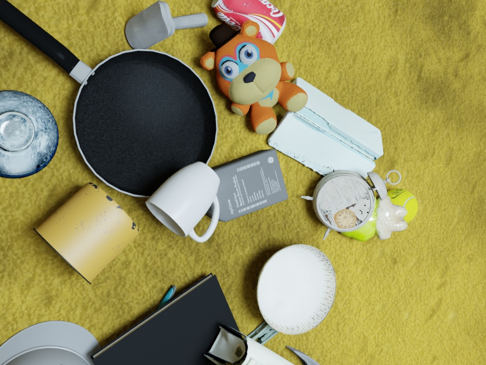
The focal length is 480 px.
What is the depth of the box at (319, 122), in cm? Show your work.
Edge pixels: (285, 114), (374, 168)
Real size ≈ 17.7 cm
Size in the image = √((374 − 285)² + (168 − 114)²) = 104 px
Depth = focal length × real size / size in the image = 480 × 17.7 / 104 = 81.7 cm
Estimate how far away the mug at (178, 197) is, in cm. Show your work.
Edge pixels: (165, 226), (217, 174)
Real size ≈ 10.1 cm
Size in the image = √((217 − 165)² + (226 − 174)²) = 74 px
Depth = focal length × real size / size in the image = 480 × 10.1 / 74 = 65.5 cm
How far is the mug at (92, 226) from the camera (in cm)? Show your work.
Edge pixels: (61, 256), (116, 201)
Real size ≈ 10.3 cm
Size in the image = √((116 − 61)² + (256 − 201)²) = 78 px
Depth = focal length × real size / size in the image = 480 × 10.3 / 78 = 63.4 cm
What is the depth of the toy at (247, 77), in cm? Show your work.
Edge pixels: (224, 24), (292, 112)
Real size ≈ 16.7 cm
Size in the image = √((292 − 224)² + (112 − 24)²) = 111 px
Depth = focal length × real size / size in the image = 480 × 16.7 / 111 = 72.2 cm
